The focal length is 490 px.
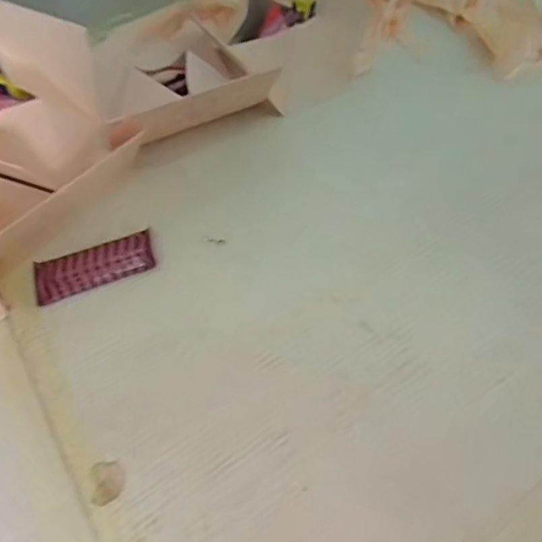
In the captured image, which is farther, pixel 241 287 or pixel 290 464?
pixel 241 287

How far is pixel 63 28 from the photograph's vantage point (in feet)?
1.177

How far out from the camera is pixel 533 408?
31.8 cm

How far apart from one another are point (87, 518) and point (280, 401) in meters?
0.138

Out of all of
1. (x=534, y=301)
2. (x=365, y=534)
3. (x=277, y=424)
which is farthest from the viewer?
(x=534, y=301)

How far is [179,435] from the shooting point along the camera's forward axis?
1.065ft

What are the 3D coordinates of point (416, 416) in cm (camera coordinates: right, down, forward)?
(9.6, 9.6, 32.0)

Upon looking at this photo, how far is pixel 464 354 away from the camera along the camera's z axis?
34.2cm

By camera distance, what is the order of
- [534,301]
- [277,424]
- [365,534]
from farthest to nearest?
[534,301] → [277,424] → [365,534]

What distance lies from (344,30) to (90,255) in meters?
0.327

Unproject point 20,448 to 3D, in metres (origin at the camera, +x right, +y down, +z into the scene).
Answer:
(-0.168, 0.119, 0.331)

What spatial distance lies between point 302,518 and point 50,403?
19.1 cm

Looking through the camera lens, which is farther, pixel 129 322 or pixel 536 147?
pixel 536 147

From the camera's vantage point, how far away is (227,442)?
319mm

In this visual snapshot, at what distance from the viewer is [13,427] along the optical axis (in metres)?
0.339

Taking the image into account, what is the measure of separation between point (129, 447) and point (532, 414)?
0.265 m

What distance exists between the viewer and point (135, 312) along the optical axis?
38.1cm

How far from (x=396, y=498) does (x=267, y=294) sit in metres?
0.171

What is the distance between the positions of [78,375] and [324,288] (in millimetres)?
194

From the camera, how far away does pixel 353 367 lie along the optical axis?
340 mm

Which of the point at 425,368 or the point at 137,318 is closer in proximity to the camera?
the point at 425,368

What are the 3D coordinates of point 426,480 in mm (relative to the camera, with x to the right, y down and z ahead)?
(95, 128, 296)

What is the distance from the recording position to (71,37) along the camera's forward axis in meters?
0.363
